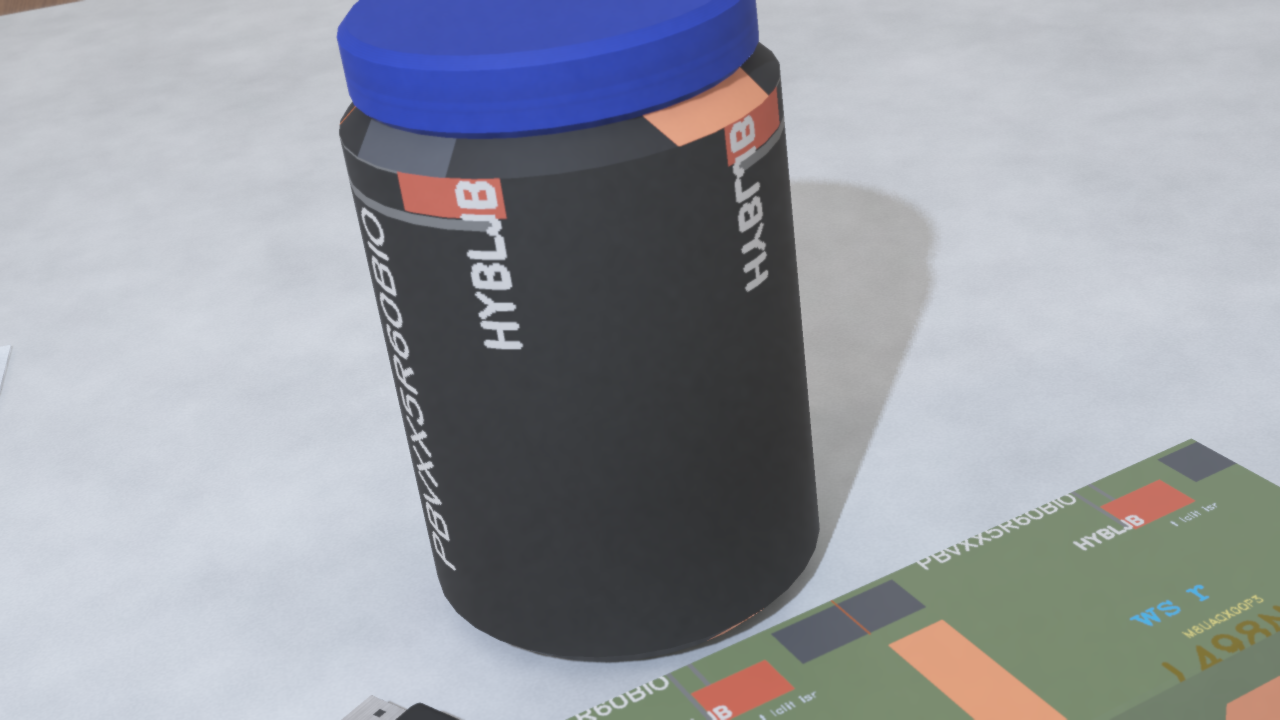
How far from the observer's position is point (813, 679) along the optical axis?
26.5cm

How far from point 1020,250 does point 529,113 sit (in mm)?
238

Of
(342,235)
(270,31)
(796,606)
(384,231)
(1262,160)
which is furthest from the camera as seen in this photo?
(270,31)

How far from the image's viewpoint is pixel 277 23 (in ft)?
2.590

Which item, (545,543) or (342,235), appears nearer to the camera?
(545,543)

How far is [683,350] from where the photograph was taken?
0.297 meters

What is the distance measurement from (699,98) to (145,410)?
23.1 cm

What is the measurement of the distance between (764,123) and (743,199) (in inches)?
0.57

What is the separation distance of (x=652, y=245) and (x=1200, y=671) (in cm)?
11.3

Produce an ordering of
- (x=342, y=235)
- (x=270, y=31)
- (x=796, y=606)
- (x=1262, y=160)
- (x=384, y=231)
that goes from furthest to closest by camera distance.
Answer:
1. (x=270, y=31)
2. (x=342, y=235)
3. (x=1262, y=160)
4. (x=796, y=606)
5. (x=384, y=231)

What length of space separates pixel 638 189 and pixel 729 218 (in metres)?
0.021

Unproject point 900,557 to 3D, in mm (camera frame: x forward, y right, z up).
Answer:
(351, 56, -42)

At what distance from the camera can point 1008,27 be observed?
650mm

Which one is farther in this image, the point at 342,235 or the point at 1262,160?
the point at 342,235

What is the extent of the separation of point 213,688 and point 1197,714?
19.5 centimetres

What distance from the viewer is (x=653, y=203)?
28.2cm

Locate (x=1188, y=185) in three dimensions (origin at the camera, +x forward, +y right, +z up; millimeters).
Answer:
(499, 167, 53)

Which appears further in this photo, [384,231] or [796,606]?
[796,606]

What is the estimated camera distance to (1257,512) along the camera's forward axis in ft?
0.950

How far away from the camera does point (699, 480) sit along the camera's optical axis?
31.0cm

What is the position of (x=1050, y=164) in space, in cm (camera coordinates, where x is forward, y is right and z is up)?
(52.6, 13.2, 6.3)

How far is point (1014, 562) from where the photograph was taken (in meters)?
0.285

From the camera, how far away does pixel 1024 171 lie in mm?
524
